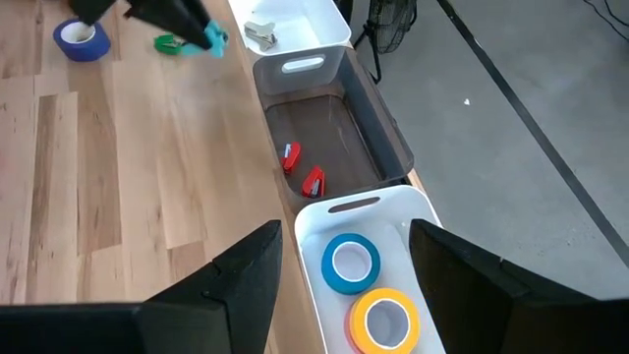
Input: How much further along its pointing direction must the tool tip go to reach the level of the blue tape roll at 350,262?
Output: 194 mm
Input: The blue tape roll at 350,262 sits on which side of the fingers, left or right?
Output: Right
